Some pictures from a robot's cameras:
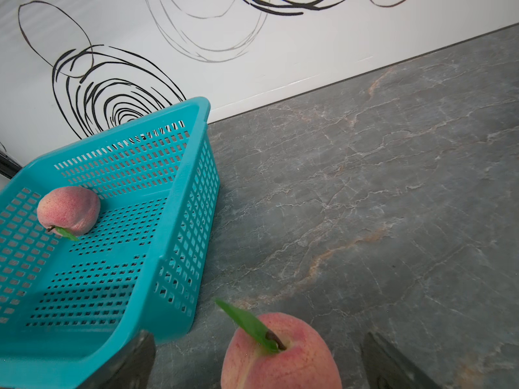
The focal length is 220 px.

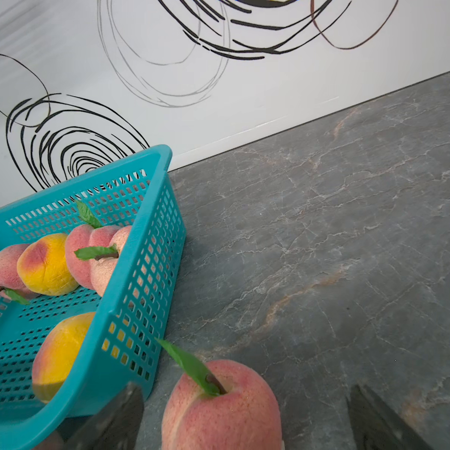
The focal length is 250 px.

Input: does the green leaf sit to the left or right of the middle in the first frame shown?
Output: Left.
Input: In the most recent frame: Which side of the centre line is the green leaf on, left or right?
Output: Left.
